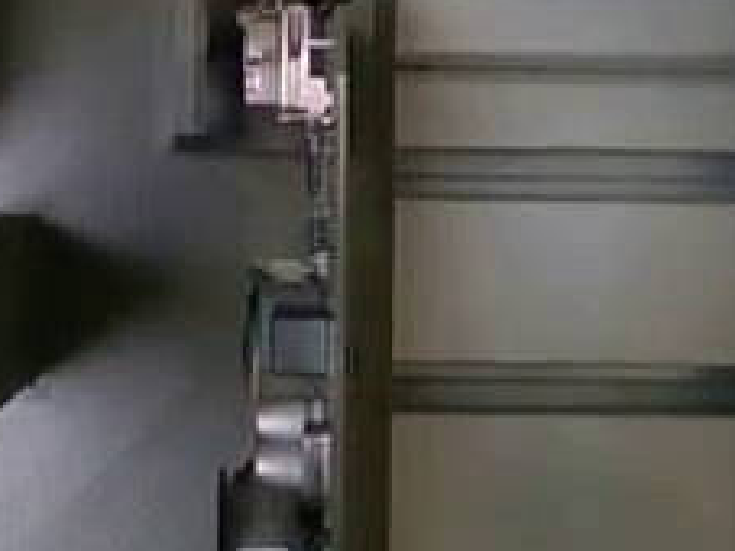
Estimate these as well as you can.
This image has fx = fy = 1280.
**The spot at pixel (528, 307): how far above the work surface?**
The spot at pixel (528, 307) is 0 mm above the work surface.

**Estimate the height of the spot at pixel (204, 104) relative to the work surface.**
The spot at pixel (204, 104) is 40 mm above the work surface.

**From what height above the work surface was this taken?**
The lens's height over the work surface is 235 mm.

